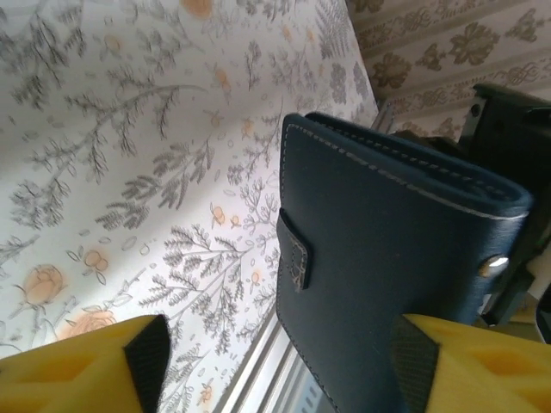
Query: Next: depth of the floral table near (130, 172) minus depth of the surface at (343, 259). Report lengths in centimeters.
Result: 9.4 cm
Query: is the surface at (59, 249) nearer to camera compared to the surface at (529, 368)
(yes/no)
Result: no
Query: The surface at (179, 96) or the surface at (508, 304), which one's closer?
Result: the surface at (508, 304)
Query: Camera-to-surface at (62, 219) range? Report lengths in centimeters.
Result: 17.4 cm
